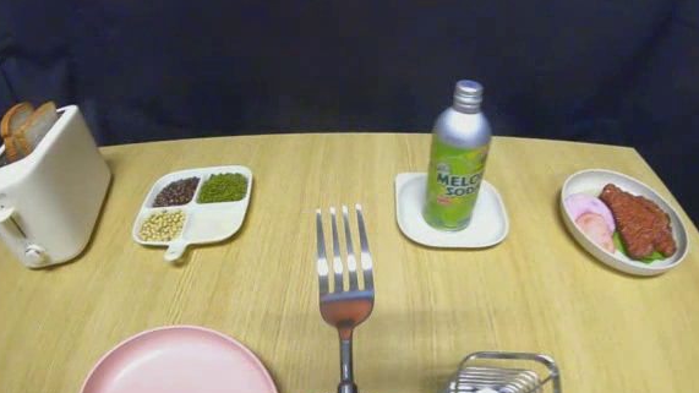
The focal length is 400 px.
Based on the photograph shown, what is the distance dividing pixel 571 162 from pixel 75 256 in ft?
2.47

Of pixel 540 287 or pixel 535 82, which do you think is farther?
pixel 535 82

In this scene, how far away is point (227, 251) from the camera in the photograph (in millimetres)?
463

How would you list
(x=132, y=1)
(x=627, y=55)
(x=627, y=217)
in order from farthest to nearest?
(x=132, y=1) → (x=627, y=55) → (x=627, y=217)

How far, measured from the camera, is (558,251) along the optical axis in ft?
1.38

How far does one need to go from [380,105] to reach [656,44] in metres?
0.55

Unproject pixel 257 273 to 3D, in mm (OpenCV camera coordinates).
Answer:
(-103, 97, 432)

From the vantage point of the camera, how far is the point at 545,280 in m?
0.39

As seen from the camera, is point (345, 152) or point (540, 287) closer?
point (540, 287)

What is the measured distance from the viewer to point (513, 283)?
39.3 centimetres

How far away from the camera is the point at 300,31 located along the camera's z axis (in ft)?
2.09

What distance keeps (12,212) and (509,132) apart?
2.673ft

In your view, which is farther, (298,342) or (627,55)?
(627,55)

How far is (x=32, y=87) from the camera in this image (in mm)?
752

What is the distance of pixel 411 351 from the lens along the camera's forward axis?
33.9 centimetres

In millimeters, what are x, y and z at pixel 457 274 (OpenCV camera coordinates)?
(116, 94, 411)

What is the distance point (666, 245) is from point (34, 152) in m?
0.80

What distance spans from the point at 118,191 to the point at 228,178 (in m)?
0.21

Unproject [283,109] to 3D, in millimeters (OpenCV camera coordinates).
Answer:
(-128, -197, 764)

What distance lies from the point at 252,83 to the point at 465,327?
2.030ft

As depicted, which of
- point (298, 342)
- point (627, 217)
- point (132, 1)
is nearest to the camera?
point (298, 342)

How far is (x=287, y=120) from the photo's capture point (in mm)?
783

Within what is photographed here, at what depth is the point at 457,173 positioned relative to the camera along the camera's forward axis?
1.291ft
